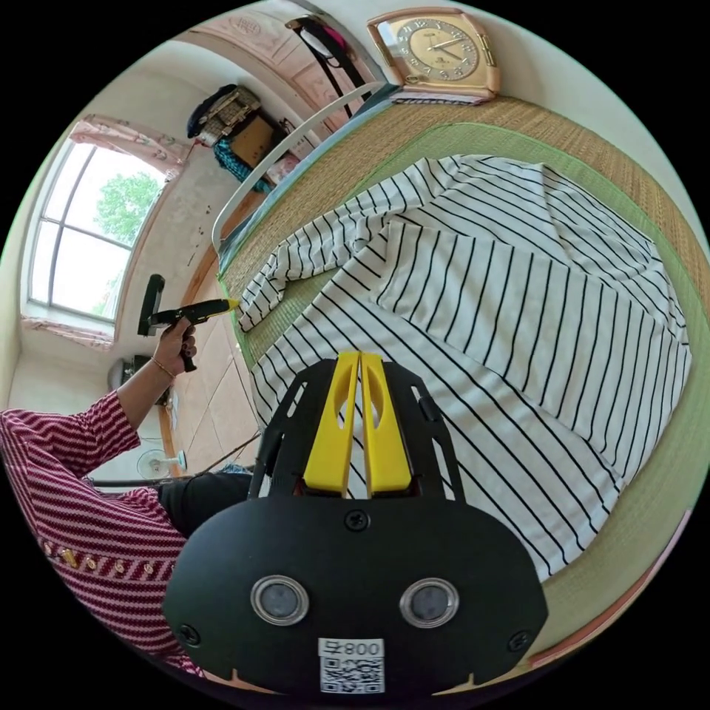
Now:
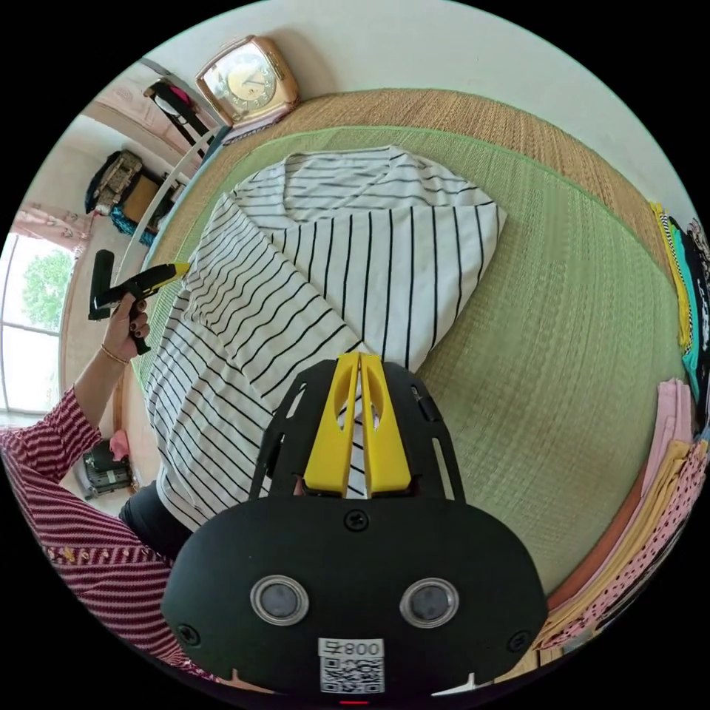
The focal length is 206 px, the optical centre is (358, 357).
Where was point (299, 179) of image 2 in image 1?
[562, 204]
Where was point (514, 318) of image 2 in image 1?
out of view
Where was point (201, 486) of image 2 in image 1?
hidden
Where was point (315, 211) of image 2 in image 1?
[593, 266]
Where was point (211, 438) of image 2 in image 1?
hidden
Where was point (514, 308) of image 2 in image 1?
out of view
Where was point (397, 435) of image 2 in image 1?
on the gripper
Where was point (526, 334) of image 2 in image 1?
out of view
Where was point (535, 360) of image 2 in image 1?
out of view
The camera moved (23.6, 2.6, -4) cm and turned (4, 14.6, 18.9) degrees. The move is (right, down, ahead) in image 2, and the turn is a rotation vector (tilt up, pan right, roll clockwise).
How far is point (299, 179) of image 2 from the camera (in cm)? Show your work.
Match in image 1: (562, 204)
Lens distortion: too large to triangulate
Depth ≈ 24.2 cm
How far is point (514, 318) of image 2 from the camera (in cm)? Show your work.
Match in image 1: out of view, so can't triangulate
Depth ≈ 15.9 cm
